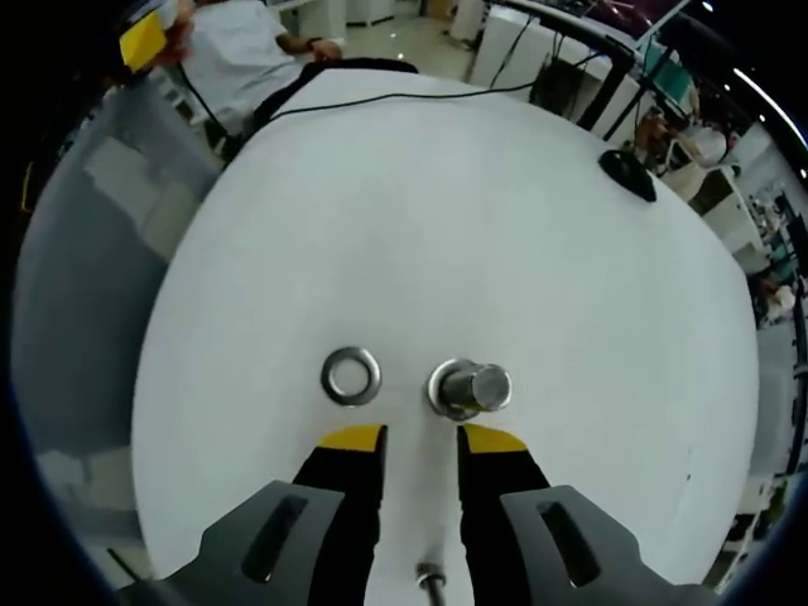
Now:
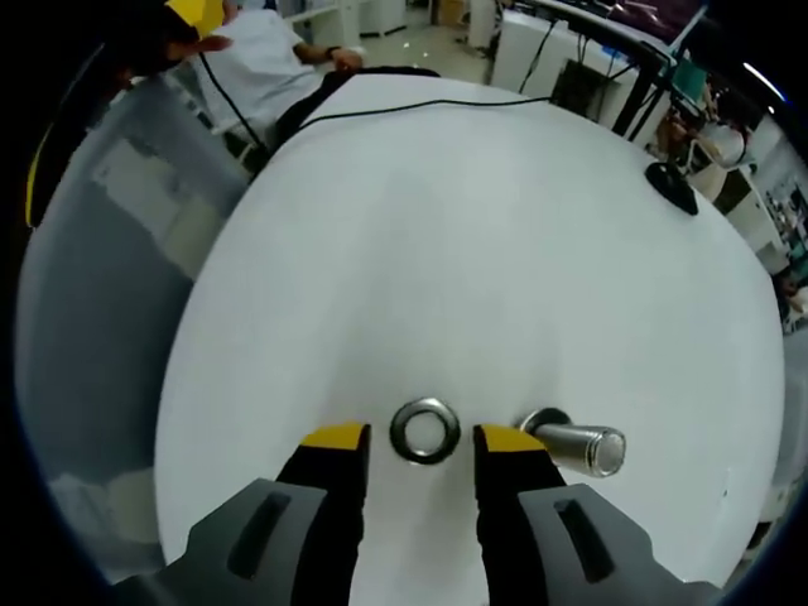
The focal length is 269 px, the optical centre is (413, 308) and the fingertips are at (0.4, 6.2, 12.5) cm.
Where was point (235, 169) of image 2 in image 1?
[209, 158]
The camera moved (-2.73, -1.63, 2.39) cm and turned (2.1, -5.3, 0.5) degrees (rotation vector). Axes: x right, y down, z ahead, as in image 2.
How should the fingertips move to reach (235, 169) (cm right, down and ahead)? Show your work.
Same point in image 1: (209, 158)
Lens distortion: too large to triangulate
Depth ≈ 18.1 cm
Right of the camera ≈ -16.2 cm
Down from the camera ≈ -12.7 cm
Offset = (right, down, depth) - fingertips = (-16.2, -12.7, 18.1) - (0.4, 6.2, 12.5) = (-16.6, -18.9, 5.6) cm
Is that point where the fingertips would close? no
